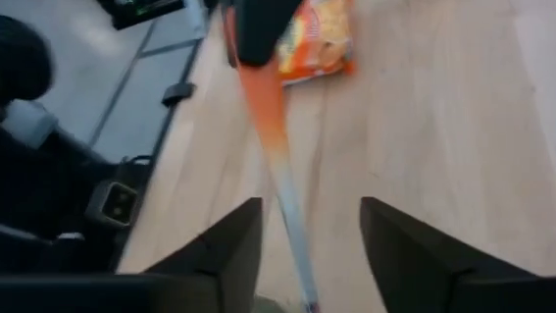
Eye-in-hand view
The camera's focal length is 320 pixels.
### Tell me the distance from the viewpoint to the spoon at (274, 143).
4.4 inches

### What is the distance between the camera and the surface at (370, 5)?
16.1 inches

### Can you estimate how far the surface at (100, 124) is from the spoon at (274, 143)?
93.4 inches

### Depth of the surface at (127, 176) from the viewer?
15.7 inches

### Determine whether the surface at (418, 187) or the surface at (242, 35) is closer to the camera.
The surface at (242, 35)

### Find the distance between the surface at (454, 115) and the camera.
11.4 inches

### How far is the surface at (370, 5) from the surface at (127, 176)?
15.0 inches

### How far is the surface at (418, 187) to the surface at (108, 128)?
85.0 inches

